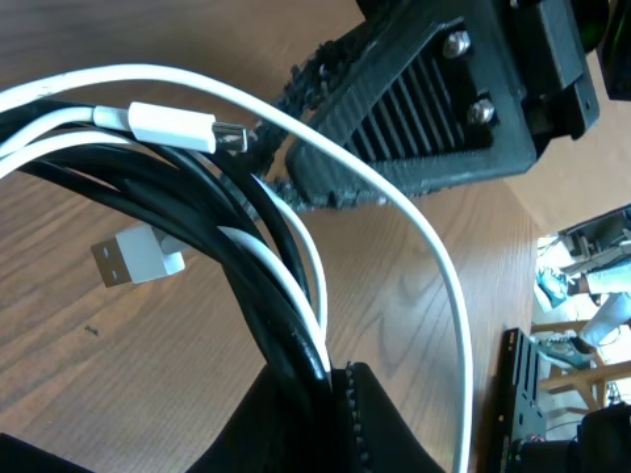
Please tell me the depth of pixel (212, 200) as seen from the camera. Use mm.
89 mm
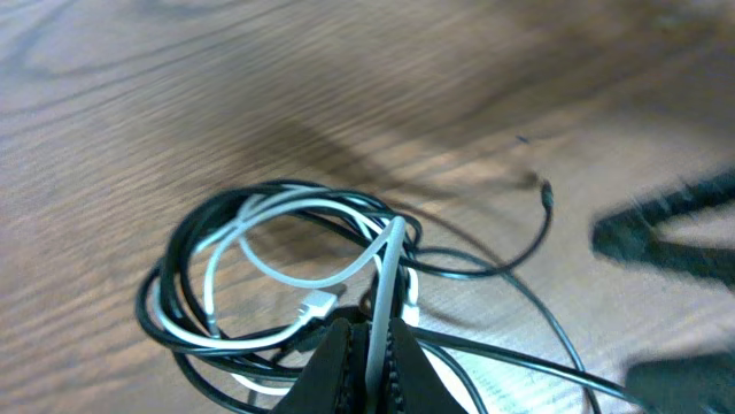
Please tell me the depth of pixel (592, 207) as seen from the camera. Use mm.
277 mm
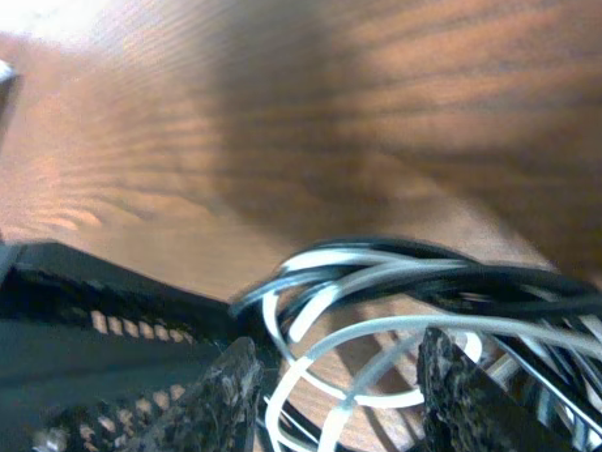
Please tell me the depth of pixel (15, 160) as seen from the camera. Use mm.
566 mm
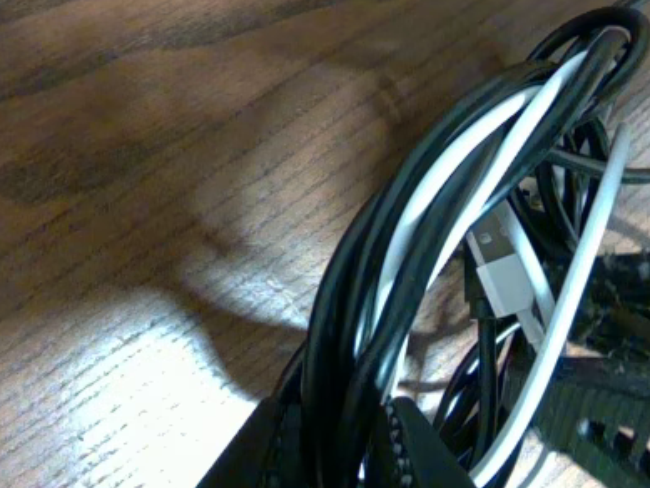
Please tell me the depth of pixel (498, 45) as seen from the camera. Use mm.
150 mm
